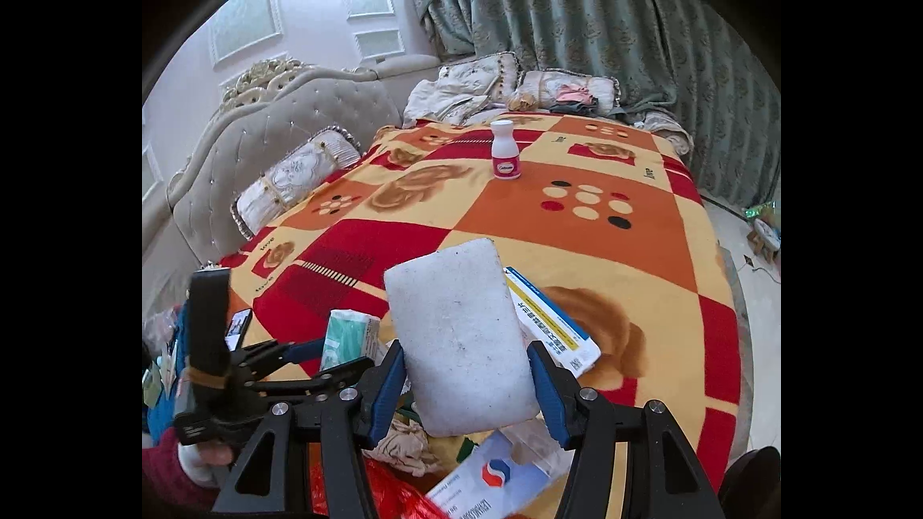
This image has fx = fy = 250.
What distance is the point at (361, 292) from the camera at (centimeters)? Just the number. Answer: 29
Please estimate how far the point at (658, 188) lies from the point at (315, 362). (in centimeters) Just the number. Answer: 61
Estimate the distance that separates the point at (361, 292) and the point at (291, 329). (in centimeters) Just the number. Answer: 12
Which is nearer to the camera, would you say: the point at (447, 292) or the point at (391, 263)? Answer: point at (447, 292)
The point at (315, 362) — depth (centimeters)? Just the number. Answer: 23
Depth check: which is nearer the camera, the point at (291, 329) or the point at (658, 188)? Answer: point at (291, 329)
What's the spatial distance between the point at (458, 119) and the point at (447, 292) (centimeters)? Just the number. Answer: 151
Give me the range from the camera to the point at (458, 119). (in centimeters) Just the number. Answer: 124
